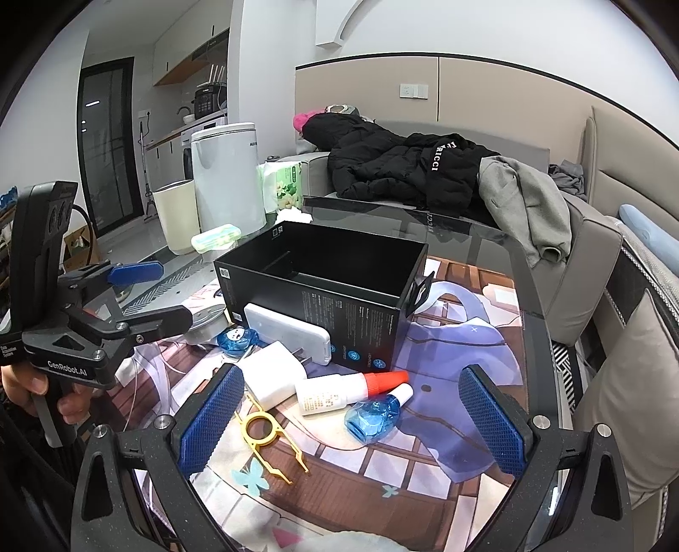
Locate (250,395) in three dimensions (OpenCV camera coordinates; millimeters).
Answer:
(-79, 79, 182)

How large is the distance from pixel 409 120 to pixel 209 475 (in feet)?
5.299

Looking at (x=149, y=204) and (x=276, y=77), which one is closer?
(x=276, y=77)

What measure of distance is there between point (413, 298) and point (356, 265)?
0.097m

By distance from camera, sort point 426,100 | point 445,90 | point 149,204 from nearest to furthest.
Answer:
point 445,90 < point 426,100 < point 149,204

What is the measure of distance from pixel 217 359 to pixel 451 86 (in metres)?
1.632

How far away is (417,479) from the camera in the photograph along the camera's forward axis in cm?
13.4

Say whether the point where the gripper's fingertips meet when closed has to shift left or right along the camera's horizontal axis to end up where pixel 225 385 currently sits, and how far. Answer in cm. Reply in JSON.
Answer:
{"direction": "left", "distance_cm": 5.1}

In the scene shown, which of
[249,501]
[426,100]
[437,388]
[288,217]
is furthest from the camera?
[426,100]

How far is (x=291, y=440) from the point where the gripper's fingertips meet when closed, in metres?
0.075

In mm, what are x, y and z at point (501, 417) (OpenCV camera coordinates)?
(50, 41, 69)

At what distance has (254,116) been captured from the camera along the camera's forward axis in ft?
4.140

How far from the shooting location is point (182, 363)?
0.679 feet

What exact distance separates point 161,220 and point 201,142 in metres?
0.158

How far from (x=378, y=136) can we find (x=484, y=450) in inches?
50.41

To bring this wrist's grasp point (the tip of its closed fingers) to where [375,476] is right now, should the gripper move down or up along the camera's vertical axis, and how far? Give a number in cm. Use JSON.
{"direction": "down", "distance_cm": 8.1}

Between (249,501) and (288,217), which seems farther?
(288,217)

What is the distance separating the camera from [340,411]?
0.595 ft

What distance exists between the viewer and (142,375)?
186 millimetres

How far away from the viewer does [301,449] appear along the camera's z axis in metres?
0.153

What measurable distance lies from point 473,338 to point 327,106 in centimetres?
178.9

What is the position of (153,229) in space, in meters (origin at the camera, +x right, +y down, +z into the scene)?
(-1.988, -0.650, 2.001)

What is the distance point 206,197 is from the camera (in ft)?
1.343

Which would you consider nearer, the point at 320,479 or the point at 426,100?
the point at 320,479

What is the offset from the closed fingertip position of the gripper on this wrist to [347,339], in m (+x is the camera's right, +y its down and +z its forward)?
(-0.004, -0.002, 0.067)

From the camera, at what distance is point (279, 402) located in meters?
0.177

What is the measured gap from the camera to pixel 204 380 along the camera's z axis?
195mm
